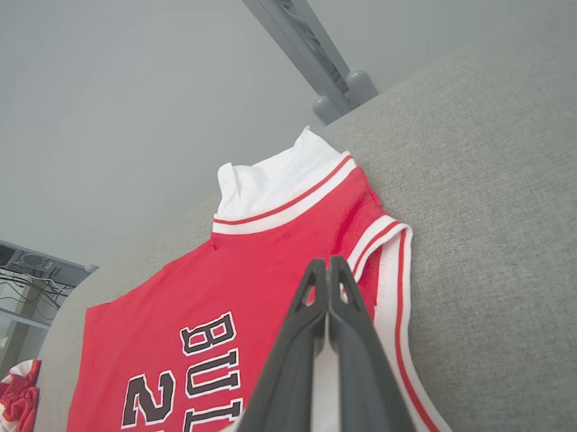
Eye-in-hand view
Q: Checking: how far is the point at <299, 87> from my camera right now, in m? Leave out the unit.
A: 0.539
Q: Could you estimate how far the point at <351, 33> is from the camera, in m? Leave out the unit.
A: 0.468
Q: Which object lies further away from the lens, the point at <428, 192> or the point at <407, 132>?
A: point at <407, 132>
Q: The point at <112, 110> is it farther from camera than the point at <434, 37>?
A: Yes
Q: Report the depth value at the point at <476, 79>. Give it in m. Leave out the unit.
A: 0.200
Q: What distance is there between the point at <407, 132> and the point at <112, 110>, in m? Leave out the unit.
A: 0.559
